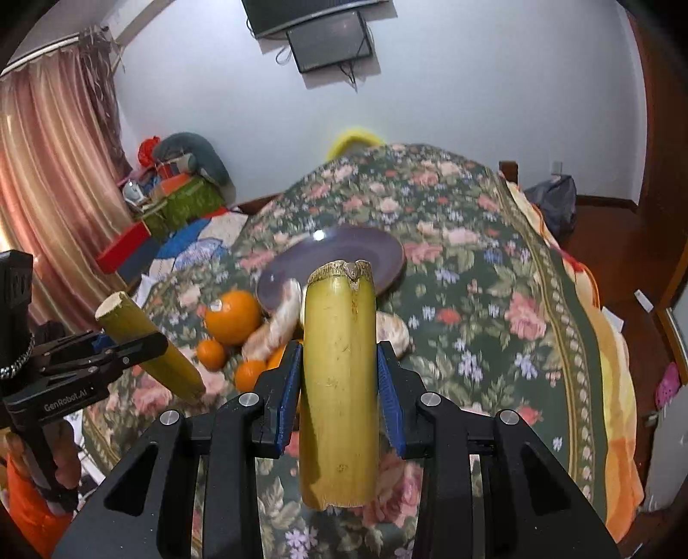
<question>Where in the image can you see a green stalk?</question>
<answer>[129, 327]</answer>
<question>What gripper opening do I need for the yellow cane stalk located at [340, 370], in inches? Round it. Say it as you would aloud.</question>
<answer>One inch</answer>
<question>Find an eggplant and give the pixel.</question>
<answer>Not in this picture</answer>
